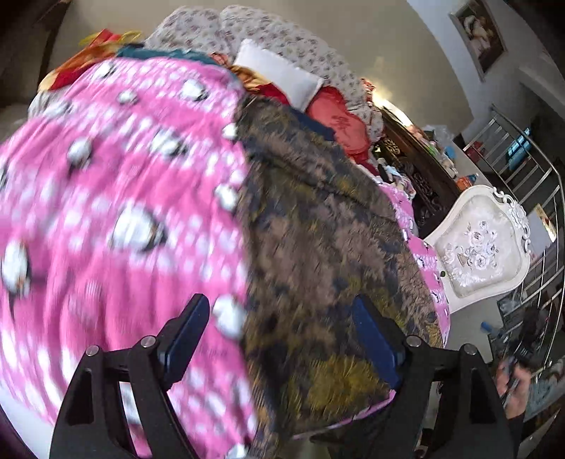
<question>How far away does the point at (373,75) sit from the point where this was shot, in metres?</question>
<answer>1.086 m</answer>
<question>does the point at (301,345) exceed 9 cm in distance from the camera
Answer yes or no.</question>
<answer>yes</answer>
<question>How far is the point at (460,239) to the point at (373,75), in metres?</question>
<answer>1.196 m</answer>
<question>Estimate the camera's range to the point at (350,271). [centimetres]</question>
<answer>31.0 cm</answer>
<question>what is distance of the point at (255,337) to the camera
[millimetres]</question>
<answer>155 mm</answer>
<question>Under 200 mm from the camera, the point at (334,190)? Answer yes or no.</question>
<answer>no</answer>
